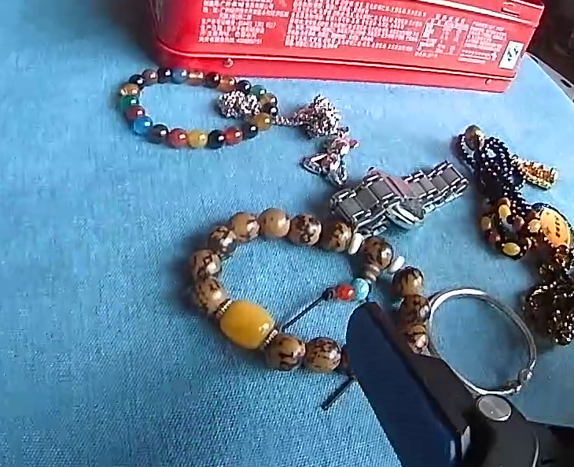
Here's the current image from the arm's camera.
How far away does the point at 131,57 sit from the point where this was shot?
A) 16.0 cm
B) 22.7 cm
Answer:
B
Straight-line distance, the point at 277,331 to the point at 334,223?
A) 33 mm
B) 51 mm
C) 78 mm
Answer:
B
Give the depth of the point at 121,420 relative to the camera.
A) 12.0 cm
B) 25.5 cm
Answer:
A
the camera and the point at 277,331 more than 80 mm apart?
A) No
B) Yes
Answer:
B
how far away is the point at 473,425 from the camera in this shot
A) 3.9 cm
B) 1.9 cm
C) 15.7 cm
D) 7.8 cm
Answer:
D
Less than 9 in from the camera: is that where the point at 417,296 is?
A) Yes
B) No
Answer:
A
